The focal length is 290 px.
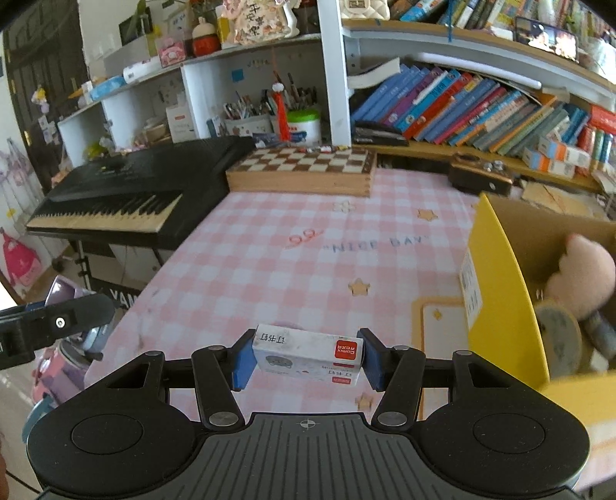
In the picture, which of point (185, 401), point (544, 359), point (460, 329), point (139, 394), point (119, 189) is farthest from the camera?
point (119, 189)

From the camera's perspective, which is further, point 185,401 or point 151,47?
point 151,47

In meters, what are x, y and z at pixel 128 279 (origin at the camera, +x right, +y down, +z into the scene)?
(-0.952, 0.073, 1.299)

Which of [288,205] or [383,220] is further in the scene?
[288,205]

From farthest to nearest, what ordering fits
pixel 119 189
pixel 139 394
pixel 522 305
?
pixel 119 189 → pixel 522 305 → pixel 139 394

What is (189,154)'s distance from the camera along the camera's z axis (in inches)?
25.23

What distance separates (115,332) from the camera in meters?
0.313

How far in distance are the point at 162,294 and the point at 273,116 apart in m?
0.616

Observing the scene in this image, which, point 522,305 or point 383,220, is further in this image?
point 383,220

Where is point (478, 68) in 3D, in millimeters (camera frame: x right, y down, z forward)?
(361, -421, 425)

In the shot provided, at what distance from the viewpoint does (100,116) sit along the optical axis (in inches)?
37.96

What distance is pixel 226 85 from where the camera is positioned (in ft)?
2.568

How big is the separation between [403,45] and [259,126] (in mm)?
471

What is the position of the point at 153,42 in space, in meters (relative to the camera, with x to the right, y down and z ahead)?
(-0.557, -0.796, 0.674)

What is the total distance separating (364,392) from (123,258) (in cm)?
138.4

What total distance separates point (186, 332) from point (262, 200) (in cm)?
29.9

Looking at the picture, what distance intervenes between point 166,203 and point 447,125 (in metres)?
0.647

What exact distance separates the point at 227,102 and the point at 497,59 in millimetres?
805

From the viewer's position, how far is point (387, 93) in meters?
0.555

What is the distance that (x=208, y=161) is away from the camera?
1.948 ft

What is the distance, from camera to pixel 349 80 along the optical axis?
0.516 meters

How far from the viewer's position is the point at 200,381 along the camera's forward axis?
72 millimetres

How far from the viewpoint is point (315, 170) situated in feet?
1.620
